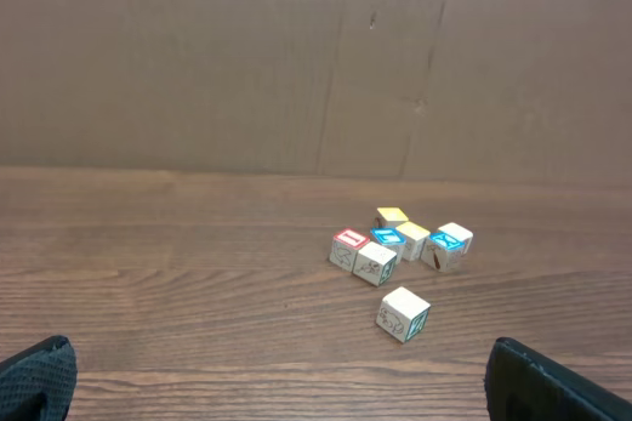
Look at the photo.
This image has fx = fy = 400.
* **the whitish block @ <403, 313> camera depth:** 13 in
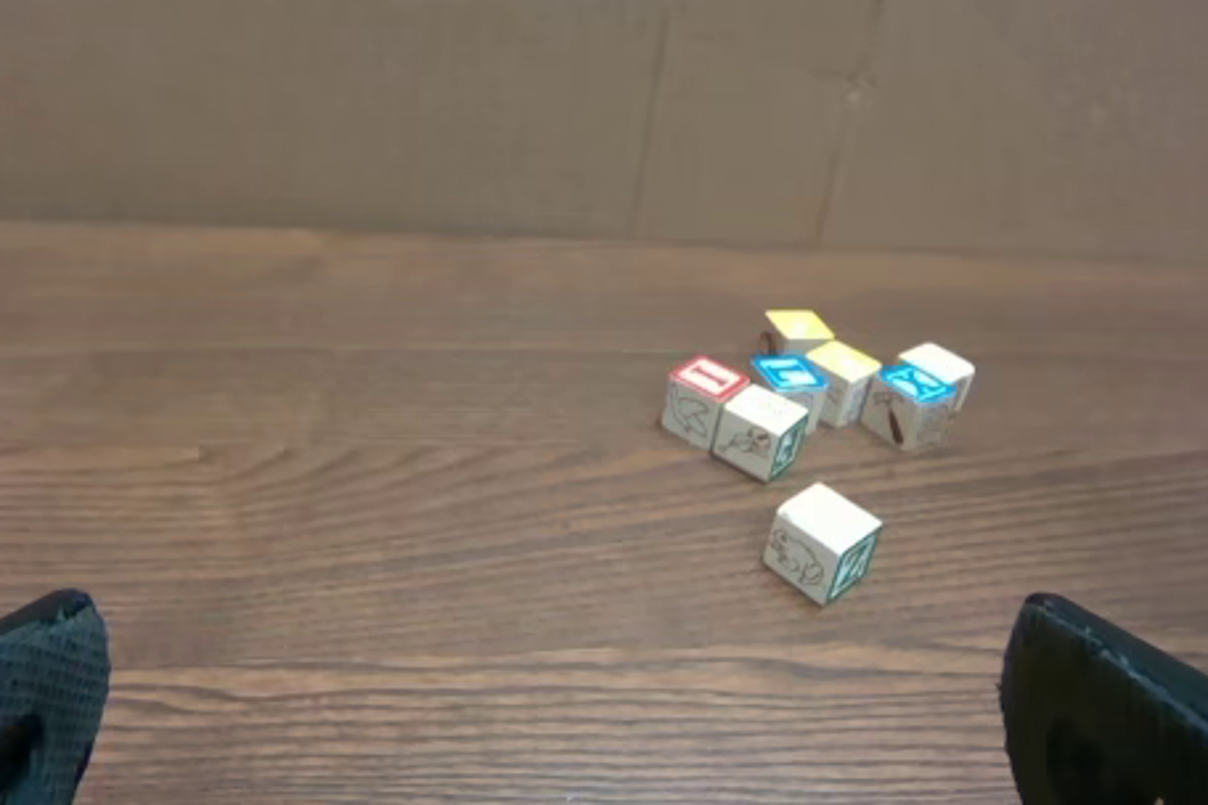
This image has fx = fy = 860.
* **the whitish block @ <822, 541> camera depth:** 13 in
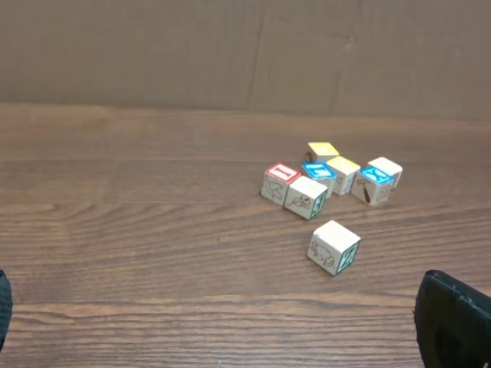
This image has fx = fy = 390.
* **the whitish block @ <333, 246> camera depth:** 13 in
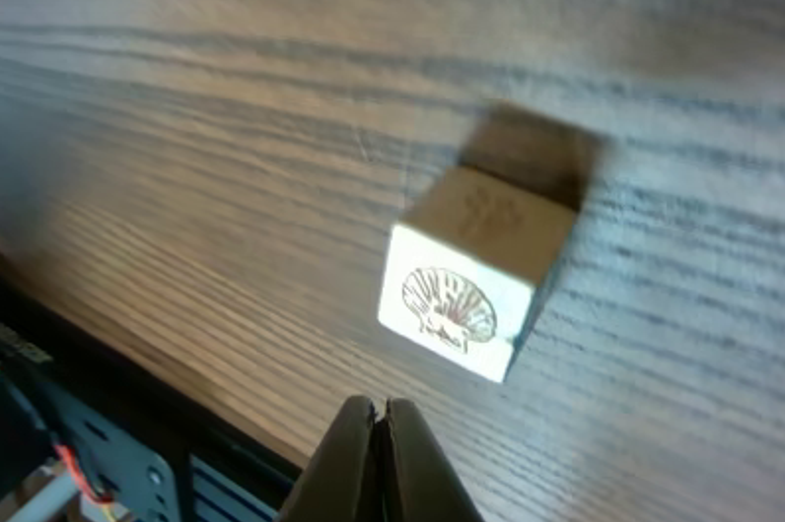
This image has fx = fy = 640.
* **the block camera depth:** 5 in
